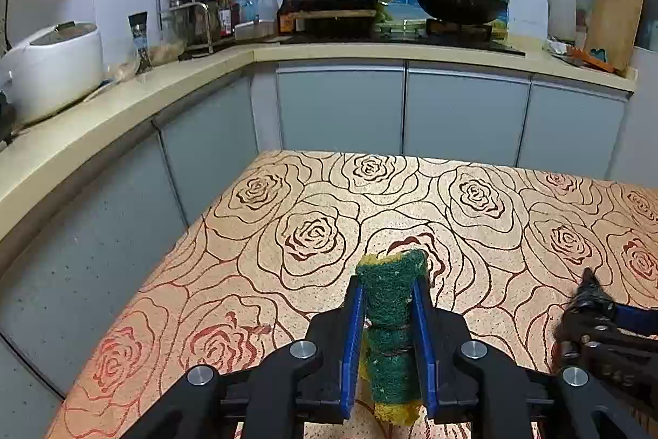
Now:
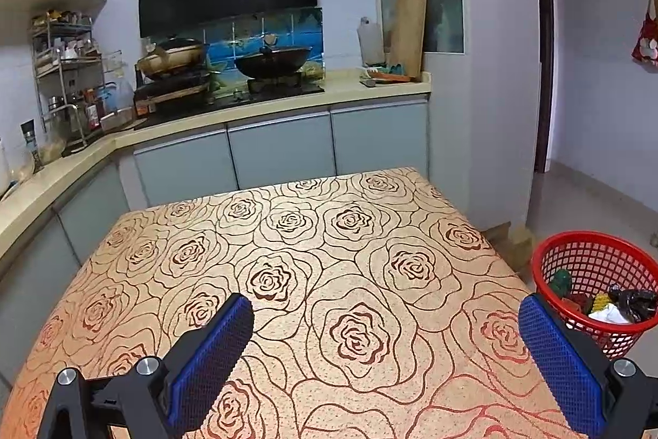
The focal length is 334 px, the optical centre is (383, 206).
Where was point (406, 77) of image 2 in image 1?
[610, 67]
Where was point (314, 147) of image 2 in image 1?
[503, 117]
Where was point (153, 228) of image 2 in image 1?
[324, 190]
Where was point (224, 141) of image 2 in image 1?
[400, 82]
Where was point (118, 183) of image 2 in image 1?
[247, 105]
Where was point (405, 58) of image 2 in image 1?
[611, 45]
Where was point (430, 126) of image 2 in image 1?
[622, 129]
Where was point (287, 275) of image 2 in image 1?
hidden
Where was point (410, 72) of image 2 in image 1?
[615, 62]
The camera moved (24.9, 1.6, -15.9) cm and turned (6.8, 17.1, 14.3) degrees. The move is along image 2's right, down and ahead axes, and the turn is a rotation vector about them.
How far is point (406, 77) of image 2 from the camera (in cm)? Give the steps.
Same point in image 1: (610, 67)
Lens distortion: too large to triangulate
Estimated depth ≈ 121.6 cm
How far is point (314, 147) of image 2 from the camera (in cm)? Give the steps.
Same point in image 1: (503, 117)
Lens distortion: too large to triangulate
Estimated depth ≈ 113.9 cm
